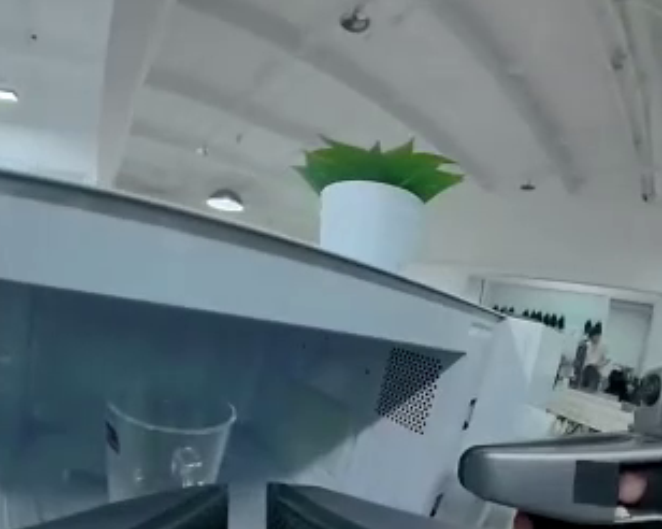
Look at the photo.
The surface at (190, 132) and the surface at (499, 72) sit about 4.79 metres from each other.
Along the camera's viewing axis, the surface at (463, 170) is 6.08 metres out.
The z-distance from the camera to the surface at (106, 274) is 0.09 metres.
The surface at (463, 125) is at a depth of 4.79 metres.
